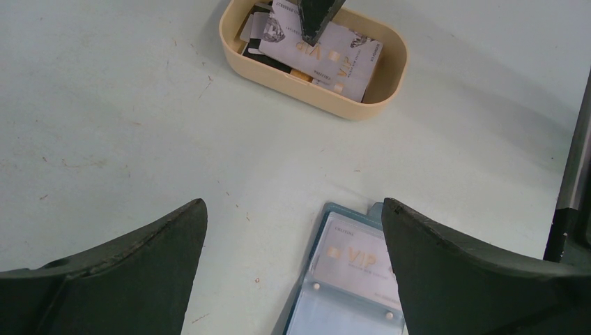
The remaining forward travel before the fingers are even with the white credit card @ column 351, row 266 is 0.022 metres.
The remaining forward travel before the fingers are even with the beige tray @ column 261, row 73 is 0.178 metres.
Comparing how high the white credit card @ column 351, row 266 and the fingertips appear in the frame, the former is lower.
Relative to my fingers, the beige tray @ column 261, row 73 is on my left.
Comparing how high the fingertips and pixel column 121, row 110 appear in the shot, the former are lower.
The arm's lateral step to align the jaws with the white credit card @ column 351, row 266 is 0.051 metres right.
